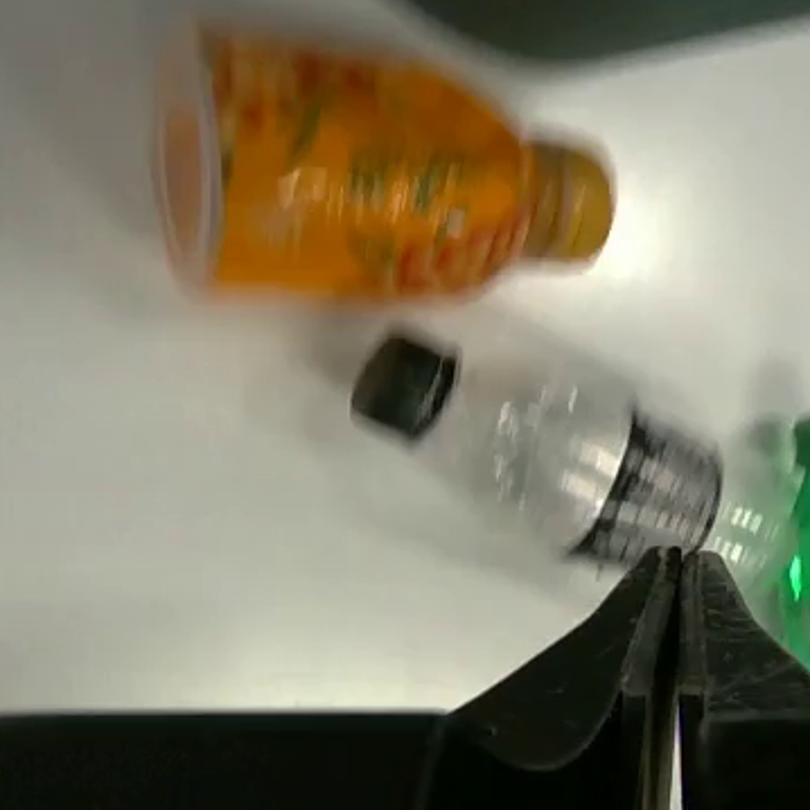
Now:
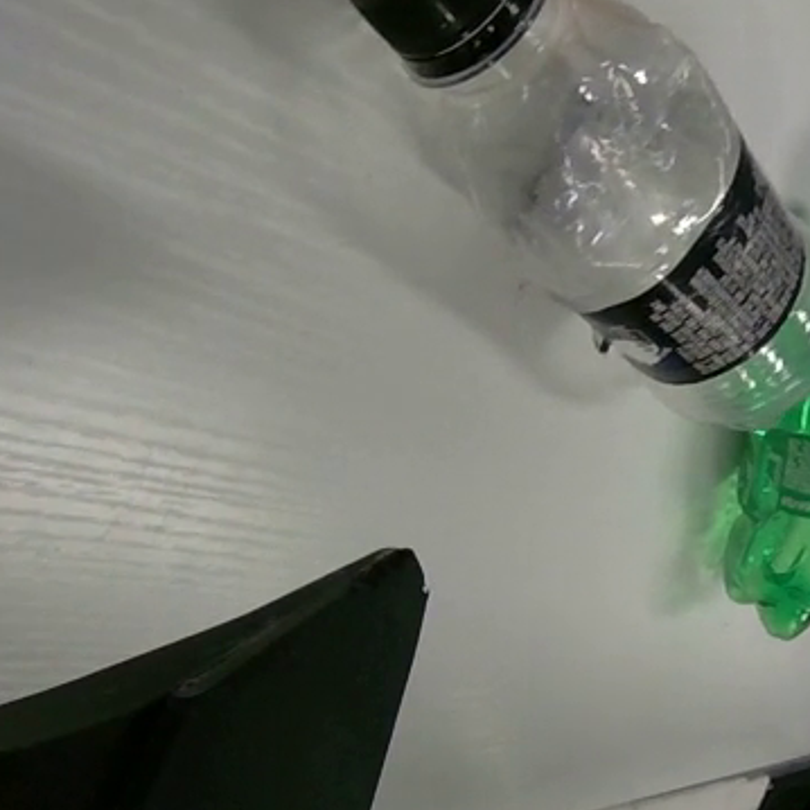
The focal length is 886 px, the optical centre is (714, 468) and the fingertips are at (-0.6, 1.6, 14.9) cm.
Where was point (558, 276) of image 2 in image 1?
[544, 536]
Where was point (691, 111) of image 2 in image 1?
[580, 412]
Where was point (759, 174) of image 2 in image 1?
[658, 429]
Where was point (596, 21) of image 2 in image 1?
[497, 381]
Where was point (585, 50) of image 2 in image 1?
[490, 402]
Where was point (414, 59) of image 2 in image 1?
[400, 432]
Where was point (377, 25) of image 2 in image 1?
[379, 419]
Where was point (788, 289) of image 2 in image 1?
[710, 501]
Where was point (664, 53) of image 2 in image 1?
[551, 383]
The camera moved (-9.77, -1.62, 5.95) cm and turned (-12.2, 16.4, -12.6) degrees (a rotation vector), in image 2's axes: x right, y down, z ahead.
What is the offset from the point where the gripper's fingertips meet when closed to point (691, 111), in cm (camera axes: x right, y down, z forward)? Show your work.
Match in image 1: (580, 412)
Lens distortion: small
With the camera's turn undone = (580, 412) rotated by (12.2, -16.4, 12.6) degrees = (331, 140)
Shift in x = 331 - 691 = -360 px
Pixels from centre = 331 - 714 = -383 px
Depth = (focal length · move right - pixels from centre · move ahead) / shift = (886 · (-9.77) - (-383) · 5.95) / (-360) = (-8656.22 - (-2278.85)) / (-360) = -6377.37 / (-360) = 17.7 cm
Right of the camera = (x - centre x) · depth / focal length = (691 - 714) · 17.7 / 886 = -0.5 cm
Down from the camera = (y - centre y) · depth / focal length = (111 - 468) · 17.7 / 886 = -7.1 cm
Offset = (right, down, depth) - fingertips = (-0.5, -7.1, 17.7) - (-0.6, 1.6, 14.9) = (0.1, -8.7, 2.8) cm
Would the fingertips close on that exact spot? no
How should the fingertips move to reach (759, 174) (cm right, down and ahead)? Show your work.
Match in image 1: (658, 429)
Lens distortion: small
With the camera's turn undone = (658, 429) rotated by (12.2, -16.4, 12.6) degrees = (419, 184)
Shift in x = 419 - 759 = -340 px
Pixels from centre = 419 - 714 = -295 px
Depth = (focal length · move right - pixels from centre · move ahead) / shift = (886 · (-9.77) - (-295) · 5.95) / (-340) = (-8656.22 - (-1755.25)) / (-340) = -6900.97 / (-340) = 20.3 cm
Right of the camera = (x - centre x) · depth / focal length = (759 - 714) · 20.3 / 886 = 1.0 cm
Down from the camera = (y - centre y) · depth / focal length = (174 - 468) · 20.3 / 886 = -6.7 cm
Offset = (right, down, depth) - fingertips = (1.0, -6.7, 20.3) - (-0.6, 1.6, 14.9) = (1.6, -8.3, 5.4) cm
Would the fingertips close on that exact spot? no
